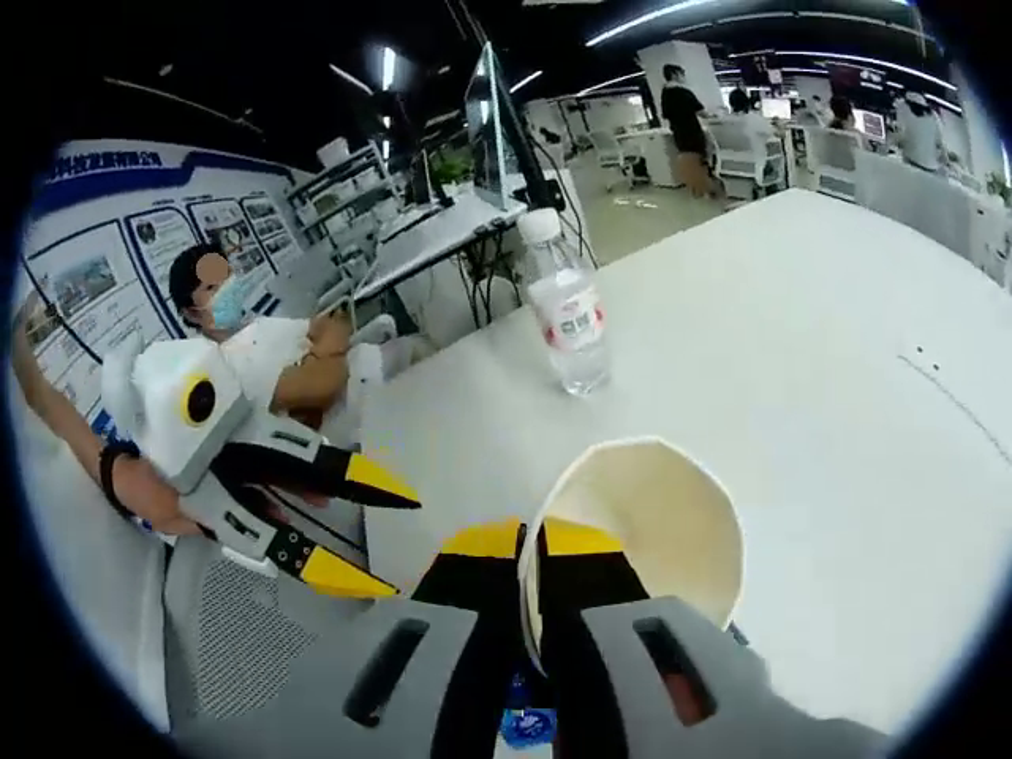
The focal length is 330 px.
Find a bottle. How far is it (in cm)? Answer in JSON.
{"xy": [563, 299], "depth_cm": 25.2}
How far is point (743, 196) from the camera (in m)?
2.441
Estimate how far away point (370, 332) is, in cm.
103.2
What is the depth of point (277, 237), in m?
2.882
